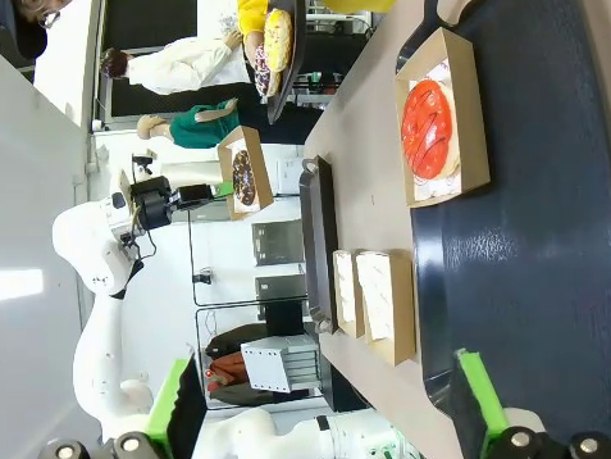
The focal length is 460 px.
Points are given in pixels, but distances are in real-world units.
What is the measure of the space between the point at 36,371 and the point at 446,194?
346.6 cm

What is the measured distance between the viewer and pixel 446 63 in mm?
370

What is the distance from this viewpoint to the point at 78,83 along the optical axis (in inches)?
166.21

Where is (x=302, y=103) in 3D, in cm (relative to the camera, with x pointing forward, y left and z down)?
(328.1, 2.0, -91.3)

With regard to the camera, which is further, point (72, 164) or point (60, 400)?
point (72, 164)

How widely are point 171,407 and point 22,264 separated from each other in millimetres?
3519

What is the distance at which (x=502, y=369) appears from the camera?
1.184ft

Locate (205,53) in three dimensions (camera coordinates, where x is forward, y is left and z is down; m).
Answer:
(2.368, 0.545, -0.957)

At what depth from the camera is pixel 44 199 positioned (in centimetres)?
346.3

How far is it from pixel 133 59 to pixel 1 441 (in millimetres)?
2483

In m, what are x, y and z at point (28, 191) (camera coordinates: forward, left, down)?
(3.162, 2.147, -0.300)

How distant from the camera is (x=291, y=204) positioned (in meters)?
4.86

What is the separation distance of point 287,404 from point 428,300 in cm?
401.0

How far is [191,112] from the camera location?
9.674 feet

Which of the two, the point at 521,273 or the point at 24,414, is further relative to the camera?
the point at 24,414

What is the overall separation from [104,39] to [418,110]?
512.9cm

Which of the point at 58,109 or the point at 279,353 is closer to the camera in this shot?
the point at 279,353

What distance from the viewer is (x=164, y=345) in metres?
4.54

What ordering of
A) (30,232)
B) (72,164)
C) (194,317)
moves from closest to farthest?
(30,232), (72,164), (194,317)

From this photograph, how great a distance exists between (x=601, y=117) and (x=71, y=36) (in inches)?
203.46

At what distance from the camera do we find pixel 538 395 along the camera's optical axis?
0.31 meters

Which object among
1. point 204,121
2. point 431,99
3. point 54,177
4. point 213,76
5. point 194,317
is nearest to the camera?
point 431,99

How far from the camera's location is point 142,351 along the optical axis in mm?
4492
